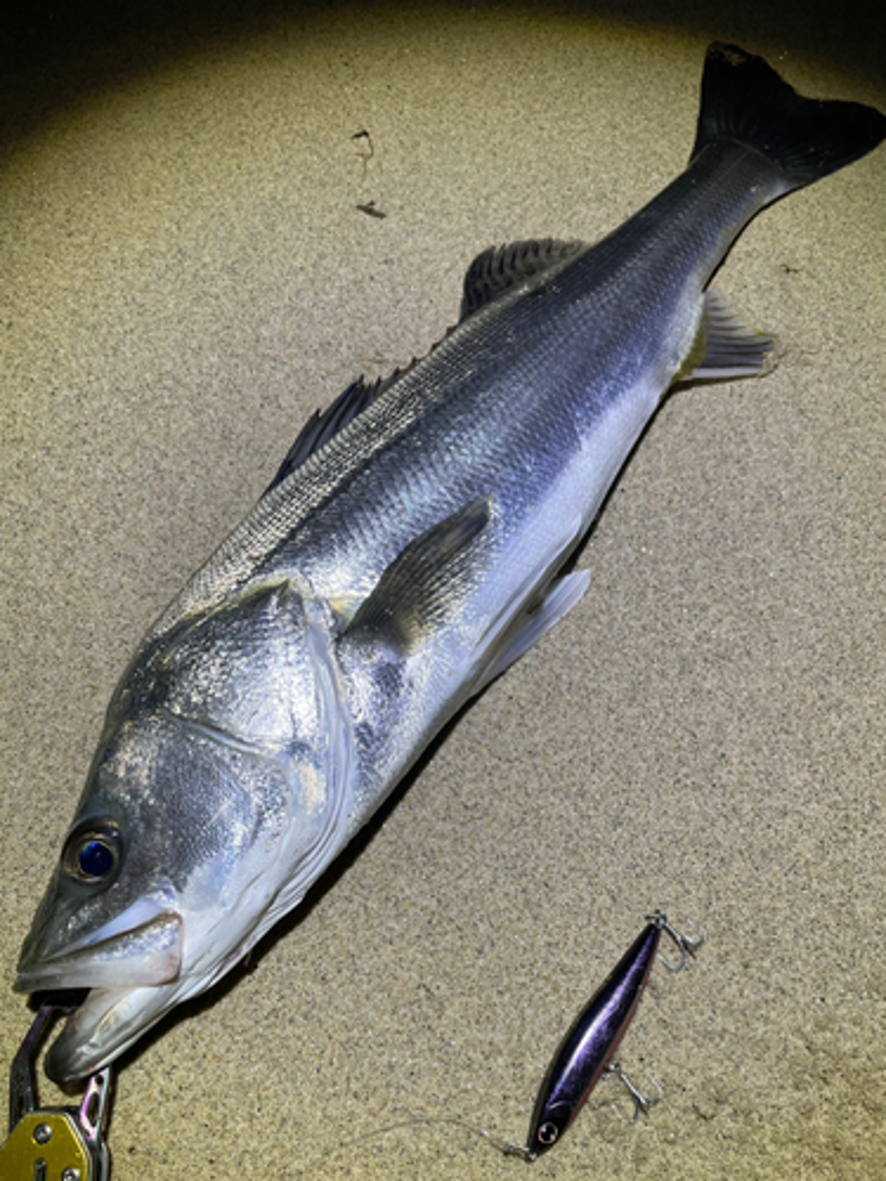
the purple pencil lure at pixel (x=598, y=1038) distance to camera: 405 millimetres
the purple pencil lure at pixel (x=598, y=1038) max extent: 100 millimetres
